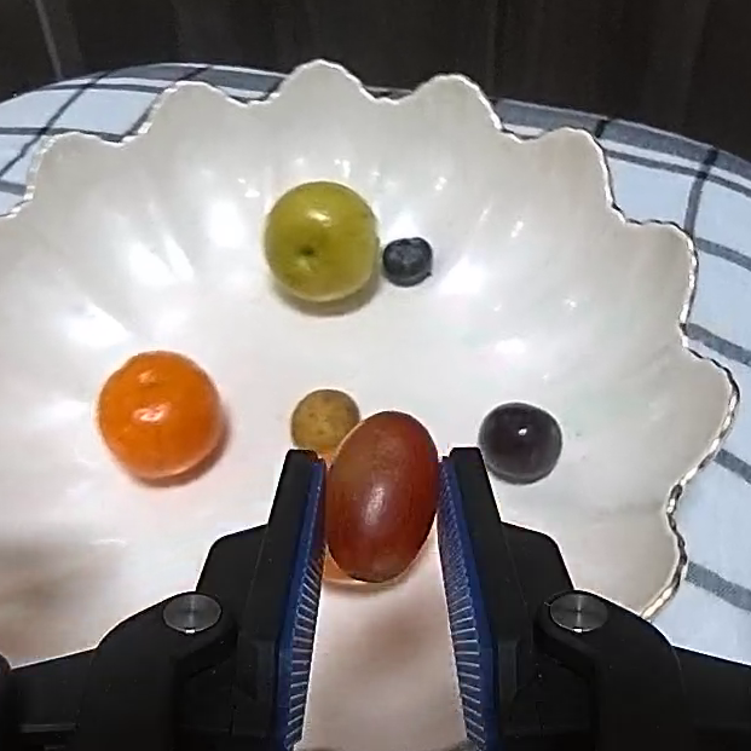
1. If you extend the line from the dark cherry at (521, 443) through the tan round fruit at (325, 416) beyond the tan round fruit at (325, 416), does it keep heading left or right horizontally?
left
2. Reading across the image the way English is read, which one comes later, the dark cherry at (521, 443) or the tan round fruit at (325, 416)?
the dark cherry
